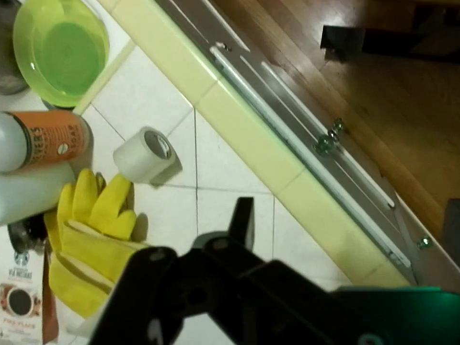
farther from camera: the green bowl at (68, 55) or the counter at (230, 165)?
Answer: green bowl
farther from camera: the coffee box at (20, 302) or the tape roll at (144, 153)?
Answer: coffee box
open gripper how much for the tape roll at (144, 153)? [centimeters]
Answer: 7.3
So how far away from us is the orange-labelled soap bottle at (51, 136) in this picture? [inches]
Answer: 16.8
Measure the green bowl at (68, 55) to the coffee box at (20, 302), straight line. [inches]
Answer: 16.4
